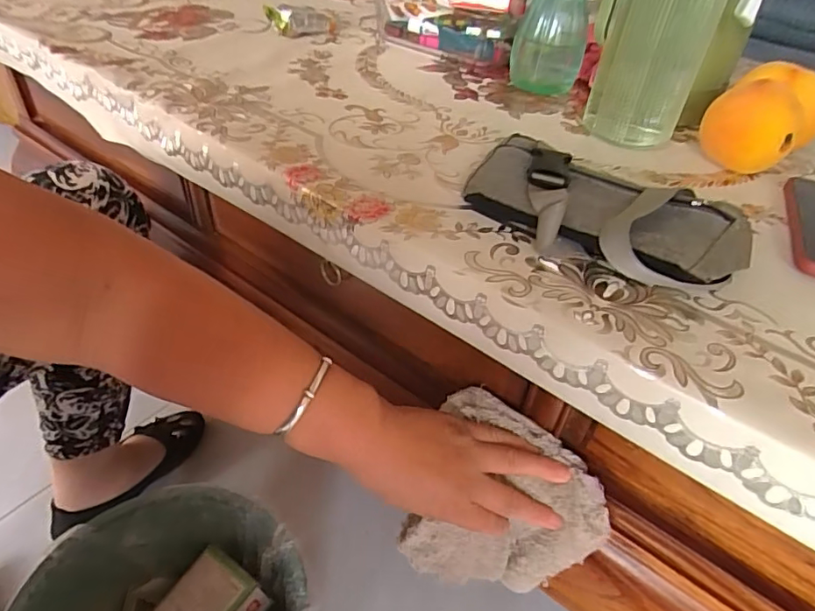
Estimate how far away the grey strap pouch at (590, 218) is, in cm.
39.0
